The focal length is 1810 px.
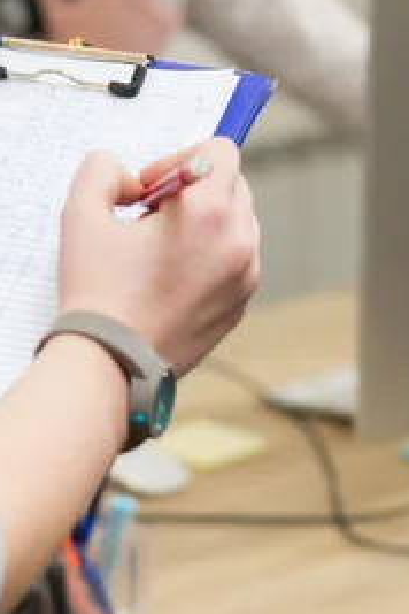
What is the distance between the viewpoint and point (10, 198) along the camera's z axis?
0.86 meters

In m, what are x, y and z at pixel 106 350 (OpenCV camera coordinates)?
(-0.04, 0.02, 0.74)

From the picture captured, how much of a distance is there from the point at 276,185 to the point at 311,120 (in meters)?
0.13

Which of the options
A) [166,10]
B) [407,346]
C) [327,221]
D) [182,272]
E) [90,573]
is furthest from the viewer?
[327,221]

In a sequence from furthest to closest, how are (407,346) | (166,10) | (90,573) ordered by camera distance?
(166,10), (407,346), (90,573)

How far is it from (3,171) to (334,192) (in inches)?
98.1

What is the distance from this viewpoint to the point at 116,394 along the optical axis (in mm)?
732

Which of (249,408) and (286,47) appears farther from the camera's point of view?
(286,47)

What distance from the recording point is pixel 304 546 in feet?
4.30

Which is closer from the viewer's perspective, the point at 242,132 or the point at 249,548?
the point at 242,132

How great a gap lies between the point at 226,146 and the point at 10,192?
0.36 ft

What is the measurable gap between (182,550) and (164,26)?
1.15 meters

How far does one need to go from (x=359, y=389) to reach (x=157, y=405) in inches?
25.8

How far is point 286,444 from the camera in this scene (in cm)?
152

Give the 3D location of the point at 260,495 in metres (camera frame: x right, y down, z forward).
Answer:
(0.04, 0.15, 1.41)

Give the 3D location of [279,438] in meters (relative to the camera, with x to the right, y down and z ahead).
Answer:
(0.06, 0.11, 1.54)

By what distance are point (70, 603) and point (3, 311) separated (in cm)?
34

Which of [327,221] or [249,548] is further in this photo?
[327,221]

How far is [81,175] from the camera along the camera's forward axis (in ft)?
2.72

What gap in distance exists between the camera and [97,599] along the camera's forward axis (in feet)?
3.68

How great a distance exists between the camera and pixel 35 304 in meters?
0.82

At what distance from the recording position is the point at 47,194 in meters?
0.85

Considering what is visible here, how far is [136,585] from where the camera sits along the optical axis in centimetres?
114
